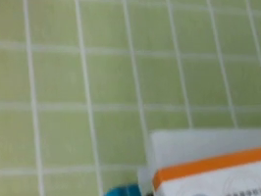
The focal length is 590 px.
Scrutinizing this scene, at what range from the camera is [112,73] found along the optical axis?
0.45 m

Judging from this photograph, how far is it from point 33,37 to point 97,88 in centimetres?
6.0

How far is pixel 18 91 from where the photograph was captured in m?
0.43

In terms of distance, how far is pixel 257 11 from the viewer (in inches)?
20.55

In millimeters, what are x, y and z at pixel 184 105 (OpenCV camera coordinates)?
(42, 6, 458)

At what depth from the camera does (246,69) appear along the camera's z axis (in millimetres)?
491

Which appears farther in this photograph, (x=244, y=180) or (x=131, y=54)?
(x=131, y=54)

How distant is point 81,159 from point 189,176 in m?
0.13

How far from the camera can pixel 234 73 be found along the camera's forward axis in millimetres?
485

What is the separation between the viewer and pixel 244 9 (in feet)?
1.70

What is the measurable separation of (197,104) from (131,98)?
0.05 m

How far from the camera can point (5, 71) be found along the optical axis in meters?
0.43

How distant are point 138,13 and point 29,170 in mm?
161

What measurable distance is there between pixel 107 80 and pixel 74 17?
58 millimetres

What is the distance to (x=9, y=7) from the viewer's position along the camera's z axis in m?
0.46

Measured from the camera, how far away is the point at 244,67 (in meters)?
0.49

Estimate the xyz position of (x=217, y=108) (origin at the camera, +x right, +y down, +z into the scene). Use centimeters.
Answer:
(6.8, 0.8, 46.5)

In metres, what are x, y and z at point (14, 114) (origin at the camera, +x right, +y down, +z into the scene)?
(-0.079, 0.011, 0.419)

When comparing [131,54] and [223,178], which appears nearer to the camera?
[223,178]

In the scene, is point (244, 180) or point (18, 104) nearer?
point (244, 180)

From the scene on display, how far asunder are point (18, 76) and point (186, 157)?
0.17 m
